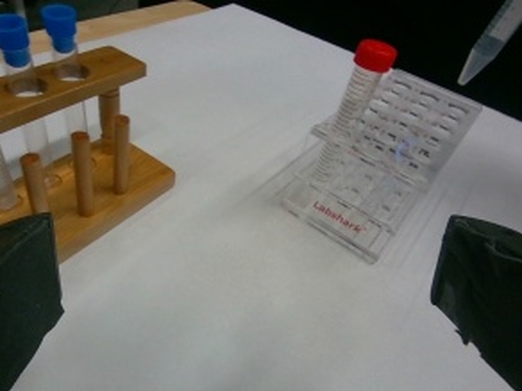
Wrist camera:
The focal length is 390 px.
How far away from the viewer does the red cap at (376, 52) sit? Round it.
It's 21cm away.

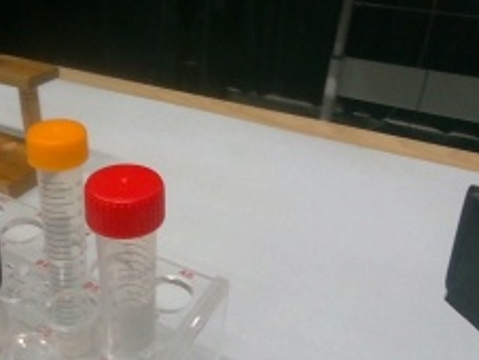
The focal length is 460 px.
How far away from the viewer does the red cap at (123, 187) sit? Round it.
It's 12cm away.

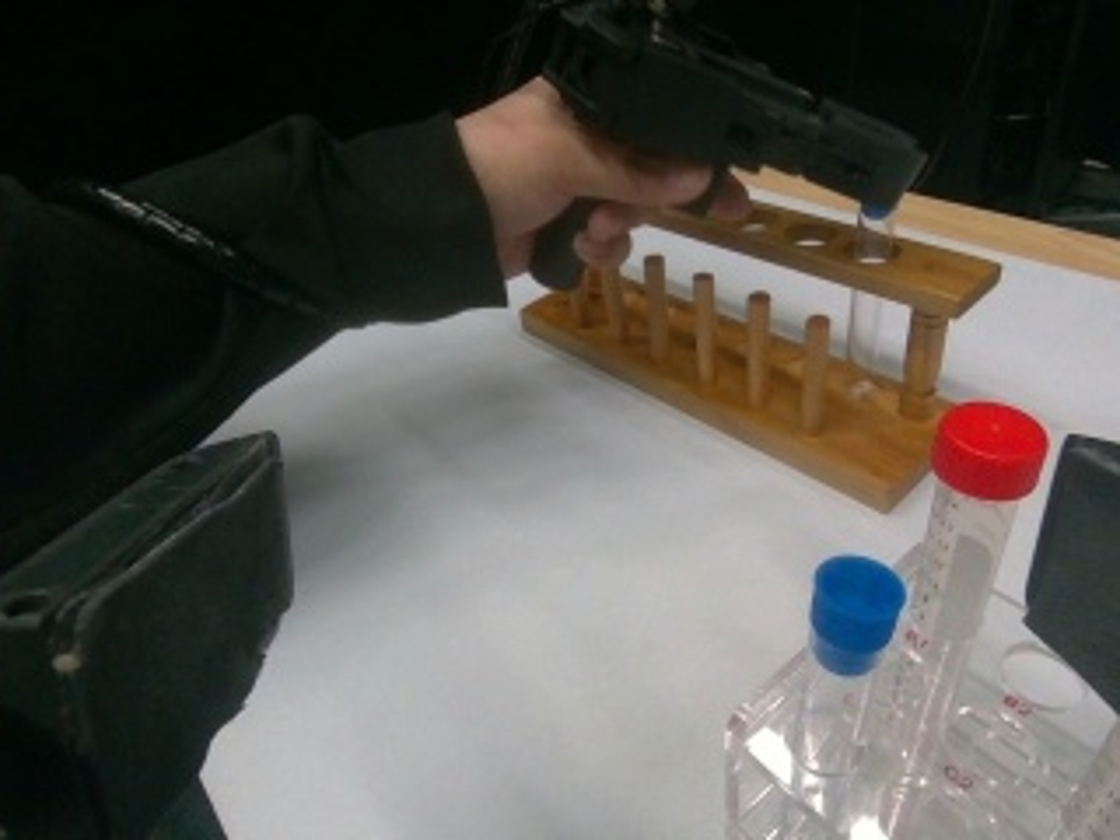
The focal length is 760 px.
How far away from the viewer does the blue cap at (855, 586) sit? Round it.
It's 14cm away.

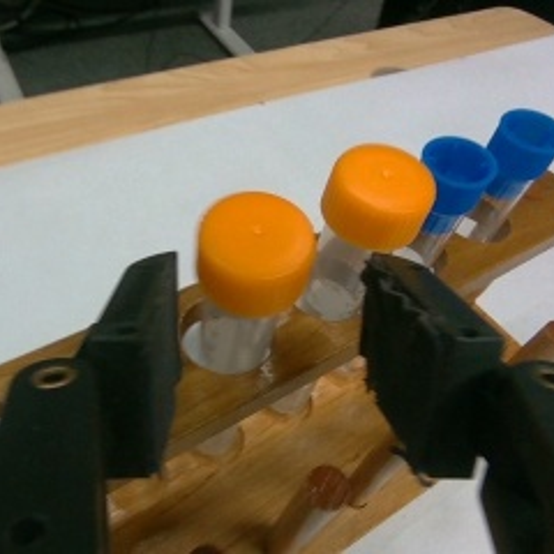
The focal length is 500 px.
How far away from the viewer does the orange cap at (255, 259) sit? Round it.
It's 8cm away.

